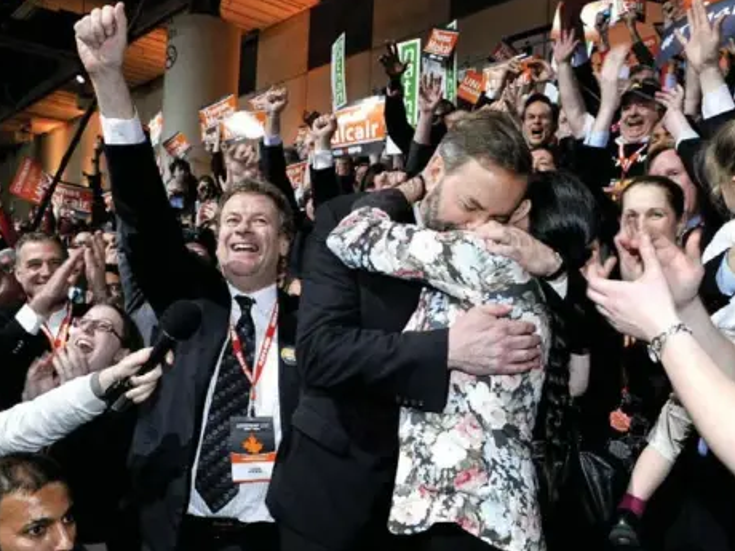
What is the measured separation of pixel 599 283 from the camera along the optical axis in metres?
1.45

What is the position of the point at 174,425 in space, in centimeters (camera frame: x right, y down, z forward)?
(-51, 40, 223)

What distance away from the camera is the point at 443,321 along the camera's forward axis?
1717 mm

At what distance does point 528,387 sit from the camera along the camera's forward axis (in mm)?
1667

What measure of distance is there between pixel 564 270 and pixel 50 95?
18.0 m

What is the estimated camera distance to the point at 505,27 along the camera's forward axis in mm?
9435

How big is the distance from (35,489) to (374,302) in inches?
43.3

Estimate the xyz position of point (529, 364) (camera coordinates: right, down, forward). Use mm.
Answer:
(308, 170, 1620)

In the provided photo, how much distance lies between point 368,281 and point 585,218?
53 centimetres

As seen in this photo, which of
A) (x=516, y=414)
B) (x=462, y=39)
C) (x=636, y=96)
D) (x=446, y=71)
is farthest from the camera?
(x=462, y=39)

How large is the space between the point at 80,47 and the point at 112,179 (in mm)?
382

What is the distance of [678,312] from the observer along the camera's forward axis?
1.48 metres

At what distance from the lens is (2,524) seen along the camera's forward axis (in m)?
2.17

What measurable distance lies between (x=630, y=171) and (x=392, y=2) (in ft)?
26.0

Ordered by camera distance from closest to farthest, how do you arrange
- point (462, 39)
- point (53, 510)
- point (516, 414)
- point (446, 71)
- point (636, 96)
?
point (516, 414)
point (53, 510)
point (636, 96)
point (446, 71)
point (462, 39)

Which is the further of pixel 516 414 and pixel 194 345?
pixel 194 345

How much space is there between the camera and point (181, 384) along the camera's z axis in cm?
227

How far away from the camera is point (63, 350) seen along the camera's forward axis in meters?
2.74

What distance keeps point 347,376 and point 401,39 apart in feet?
31.7

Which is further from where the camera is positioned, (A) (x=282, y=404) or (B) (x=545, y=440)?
(A) (x=282, y=404)

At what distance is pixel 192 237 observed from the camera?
415cm

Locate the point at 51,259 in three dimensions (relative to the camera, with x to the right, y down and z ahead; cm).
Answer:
(-138, -7, 368)

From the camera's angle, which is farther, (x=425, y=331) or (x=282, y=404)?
(x=282, y=404)
